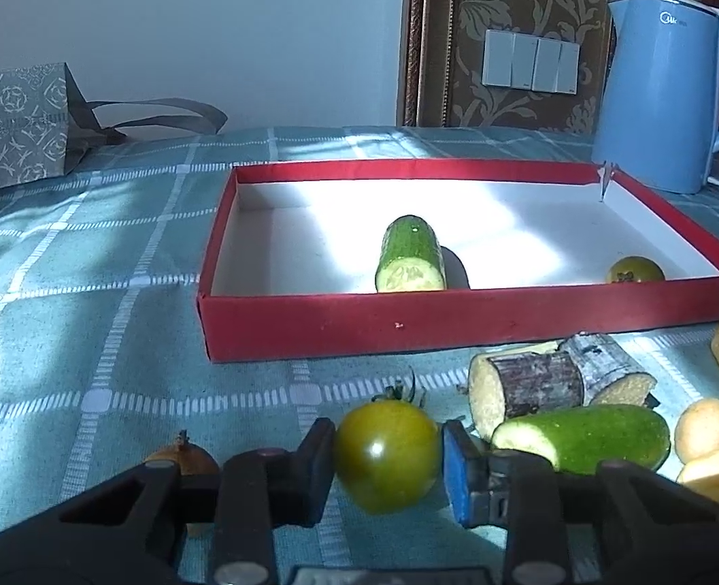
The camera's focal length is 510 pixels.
The picture puts the red tray located at (475, 321) at a depth of 222 mm.
The picture puts the spot at pixel (630, 142) at a depth of 504 mm.
The picture puts the spot at pixel (154, 240) at a depth of 327 mm.
The picture puts the spot at pixel (384, 150) at a depth of 534 mm.
The picture puts the checked tabletop located at (67, 365) at a depth of 207 mm.
The picture puts the spot at pixel (47, 144) at a depth of 426 mm.
The distance separating the checked tabletop located at (67, 365) and the green tomato located at (385, 455) is roughly 162 mm.
Seen from the camera, the spot at pixel (416, 81) lies at a depth of 685 mm.
